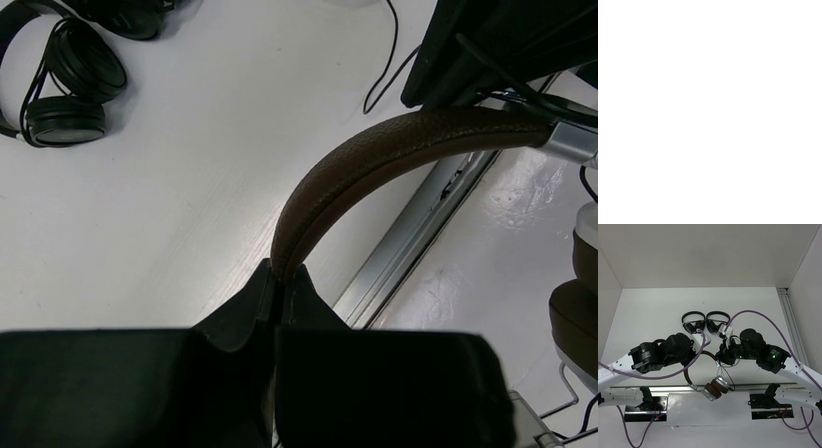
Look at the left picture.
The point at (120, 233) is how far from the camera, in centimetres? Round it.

Somewhere near 40cm.

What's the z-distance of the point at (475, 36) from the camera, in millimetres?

Close to 101mm.

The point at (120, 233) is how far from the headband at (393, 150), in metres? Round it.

I'd say 0.37m.

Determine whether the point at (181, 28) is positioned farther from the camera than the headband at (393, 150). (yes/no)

Yes

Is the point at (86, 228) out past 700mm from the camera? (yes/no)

No

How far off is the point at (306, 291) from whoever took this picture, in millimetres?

The depth is 106mm.

